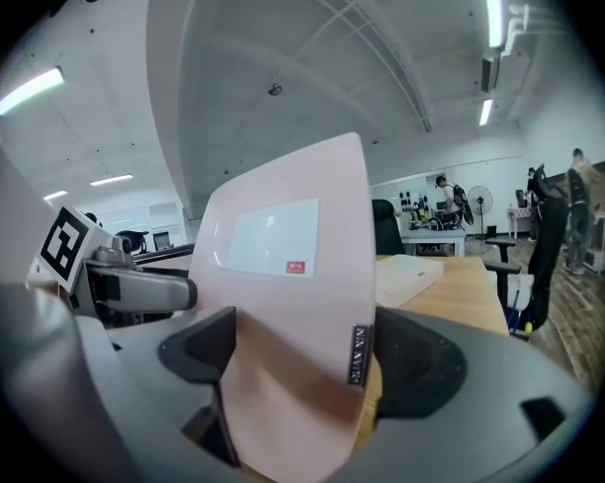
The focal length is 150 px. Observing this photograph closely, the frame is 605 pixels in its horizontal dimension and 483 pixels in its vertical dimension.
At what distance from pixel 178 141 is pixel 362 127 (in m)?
4.29

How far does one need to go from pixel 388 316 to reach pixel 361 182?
0.242ft

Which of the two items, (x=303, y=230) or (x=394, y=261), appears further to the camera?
(x=394, y=261)

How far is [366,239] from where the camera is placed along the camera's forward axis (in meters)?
0.07

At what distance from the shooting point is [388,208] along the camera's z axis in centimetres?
117.7

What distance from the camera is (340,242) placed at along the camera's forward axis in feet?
0.24

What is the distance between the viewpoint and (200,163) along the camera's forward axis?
3.49m

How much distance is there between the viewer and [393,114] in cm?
269.2

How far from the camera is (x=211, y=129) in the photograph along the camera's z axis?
8.250 feet

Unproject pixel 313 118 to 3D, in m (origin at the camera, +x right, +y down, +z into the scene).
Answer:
(0.272, -2.918, 2.870)

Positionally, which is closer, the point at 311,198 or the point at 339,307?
the point at 339,307

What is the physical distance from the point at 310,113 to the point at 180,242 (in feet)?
16.61

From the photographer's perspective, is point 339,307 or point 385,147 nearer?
point 339,307

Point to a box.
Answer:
[282, 311]

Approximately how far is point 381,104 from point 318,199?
428.8 centimetres

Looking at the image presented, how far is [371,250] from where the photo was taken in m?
0.07

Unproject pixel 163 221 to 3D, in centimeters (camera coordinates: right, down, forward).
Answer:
(-421.5, -55.3, 350.9)

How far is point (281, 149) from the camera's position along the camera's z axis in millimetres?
4021
